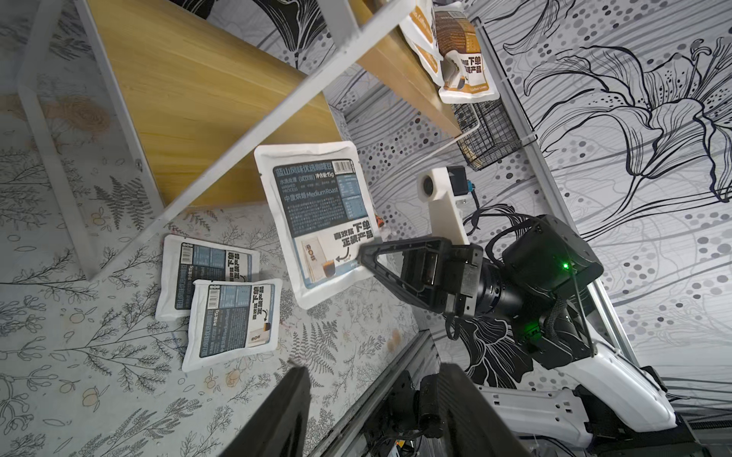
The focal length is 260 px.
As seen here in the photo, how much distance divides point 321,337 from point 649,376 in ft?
1.558

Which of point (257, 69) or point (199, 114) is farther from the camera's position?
point (257, 69)

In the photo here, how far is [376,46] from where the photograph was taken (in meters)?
0.121

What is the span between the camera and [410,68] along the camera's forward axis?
16.9 centimetres

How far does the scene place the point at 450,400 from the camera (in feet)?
0.237

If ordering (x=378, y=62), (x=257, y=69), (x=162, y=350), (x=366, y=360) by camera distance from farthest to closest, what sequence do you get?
1. (x=366, y=360)
2. (x=257, y=69)
3. (x=162, y=350)
4. (x=378, y=62)

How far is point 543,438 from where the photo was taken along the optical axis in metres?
0.413

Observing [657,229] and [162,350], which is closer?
[162,350]

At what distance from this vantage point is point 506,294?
0.907 ft

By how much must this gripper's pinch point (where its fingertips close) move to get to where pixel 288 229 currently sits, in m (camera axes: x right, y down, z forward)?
(-0.064, -0.051, 0.107)

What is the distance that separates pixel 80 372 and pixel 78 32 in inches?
14.86

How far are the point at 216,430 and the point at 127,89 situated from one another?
329mm

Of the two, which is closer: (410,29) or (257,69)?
(410,29)

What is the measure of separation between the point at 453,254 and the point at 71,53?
0.496 m

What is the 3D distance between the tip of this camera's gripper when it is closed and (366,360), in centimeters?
49.5

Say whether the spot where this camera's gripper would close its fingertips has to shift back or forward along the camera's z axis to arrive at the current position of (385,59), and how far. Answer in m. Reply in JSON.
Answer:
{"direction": "forward", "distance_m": 0.036}

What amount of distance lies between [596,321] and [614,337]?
0.141 feet

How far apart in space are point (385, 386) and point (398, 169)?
1.930ft

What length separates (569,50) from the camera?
25.07 inches

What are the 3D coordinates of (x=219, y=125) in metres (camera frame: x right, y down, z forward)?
(-0.142, -0.093, 0.243)

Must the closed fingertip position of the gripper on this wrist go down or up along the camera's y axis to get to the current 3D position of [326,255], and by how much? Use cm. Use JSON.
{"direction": "up", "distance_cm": 3.0}

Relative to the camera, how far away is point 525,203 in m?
0.689

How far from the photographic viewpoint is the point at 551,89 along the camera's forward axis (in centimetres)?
65.6

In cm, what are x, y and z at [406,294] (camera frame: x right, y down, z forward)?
(3.5, 5.7, 24.3)

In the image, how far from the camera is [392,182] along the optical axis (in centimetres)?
86.7

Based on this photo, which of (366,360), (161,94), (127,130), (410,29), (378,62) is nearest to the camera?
(378,62)

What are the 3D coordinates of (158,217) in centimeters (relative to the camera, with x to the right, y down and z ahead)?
(-15.1, -0.8, 18.3)
